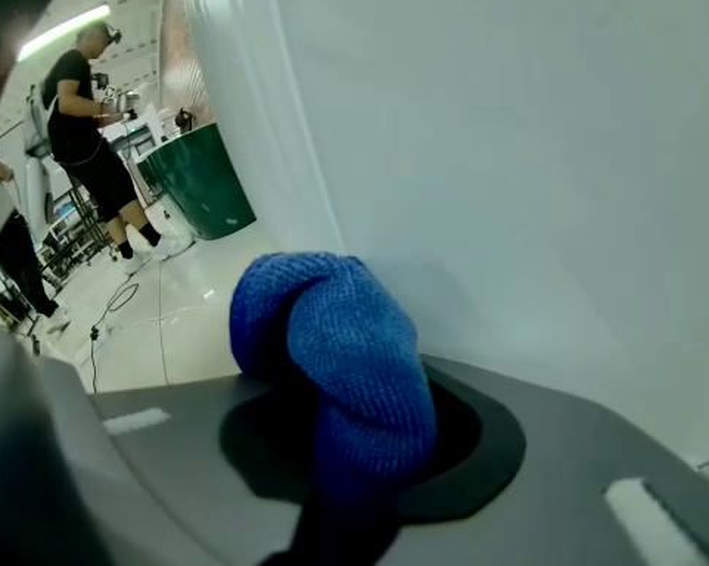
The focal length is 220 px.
* **pixel <170, 233> camera distance (inches):** 43
* **sensor-to-pixel <235, 195> distance (inches):** 38
* **distance from camera to pixel <248, 389> (inches):** 3
* **lens-to-pixel <205, 190> distance (inches):** 35
* **depth reading for pixel <184, 187> (inches):** 33
* **pixel <248, 341> camera distance (inches):** 3
* **range pixel <205, 190> to pixel <248, 389> (inches):** 45
* **depth reading for pixel <177, 140> (inches):** 27
